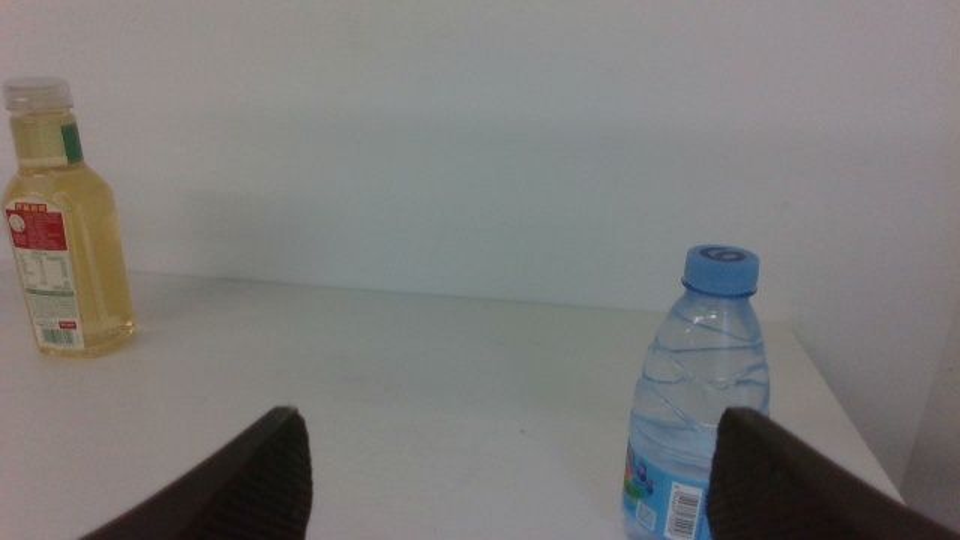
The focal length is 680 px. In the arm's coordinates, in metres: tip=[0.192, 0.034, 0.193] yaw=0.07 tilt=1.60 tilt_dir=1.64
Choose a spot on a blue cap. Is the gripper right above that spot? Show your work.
Blue cap: pixel (722, 270)
Where the gripper would land: below the picture
Offset right in the picture ≈ 0.101 m
Offset up in the picture ≈ 0.184 m
Picture right, in the arm's axes = (cos(yaw), sin(yaw)) = (cos(0.07), sin(0.07)) = (0.998, 0.070)
Picture up, in the arm's axes = (-sin(yaw), cos(yaw)) = (-0.070, 0.998)
Move = offset right × picture right + offset up × picture up = 0.101 × (0.998, 0.070) + 0.184 × (-0.070, 0.998) = (0.088, 0.191) m
New position = tip + move = (0.192, 0.034) + (0.088, 0.191) = (0.280, 0.225) m
Distance to move = √(0.088² + 0.191²) = 0.210 m
Lined up (within 0.02 m)? 0.210 ≥ 0.02, so no
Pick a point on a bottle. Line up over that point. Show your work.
Bottle: pixel (705, 375)
Where the gripper would land: below the picture
Offset right in the picture ≈ 0.099 m
Offset up in the picture ≈ 0.177 m
Picture right, in the arm's axes = (cos(yaw), sin(yaw)) = (cos(0.07), sin(0.07)) = (0.998, 0.070)
Picture up, in the arm's axes = (-sin(yaw), cos(yaw)) = (-0.070, 0.998)
Move = offset right × picture right + offset up × picture up = 0.099 × (0.998, 0.070) + 0.177 × (-0.070, 0.998) = (0.086, 0.184) m
New position = tip + move = (0.192, 0.034) + (0.086, 0.184) = (0.278, 0.218) m
Distance to move = √(0.086² + 0.184²) = 0.203 m
Lined up before moving (within 0.02 m)? 0.203 ≥ 0.02, so no
